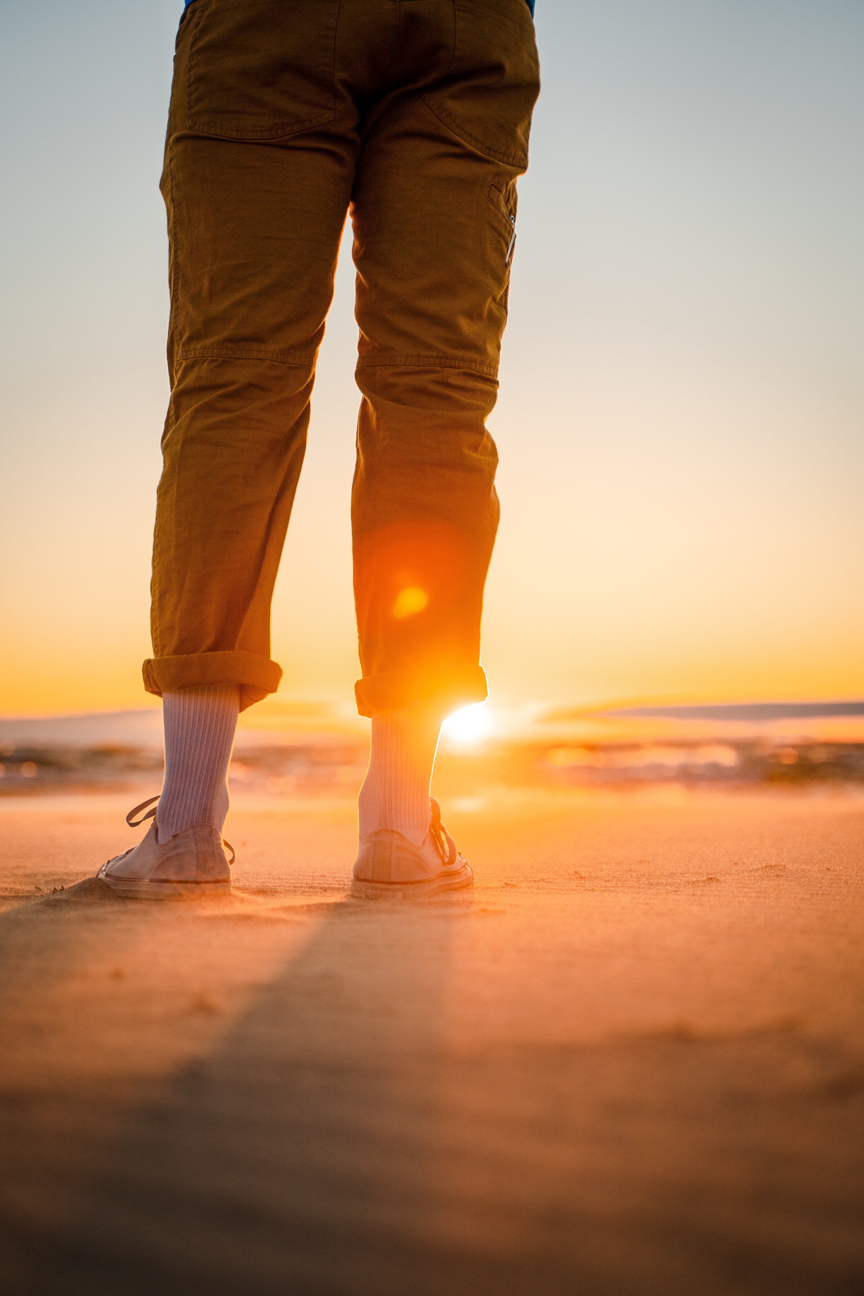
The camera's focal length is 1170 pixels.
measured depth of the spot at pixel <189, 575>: 1.25 m
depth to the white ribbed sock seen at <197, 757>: 1.27 m
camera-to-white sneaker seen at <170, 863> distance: 1.22 m
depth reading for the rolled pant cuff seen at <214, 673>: 1.25 m
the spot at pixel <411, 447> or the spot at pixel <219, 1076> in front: the spot at pixel <219, 1076>
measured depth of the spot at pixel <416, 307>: 1.31 m
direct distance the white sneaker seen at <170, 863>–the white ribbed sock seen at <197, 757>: 0.12 m
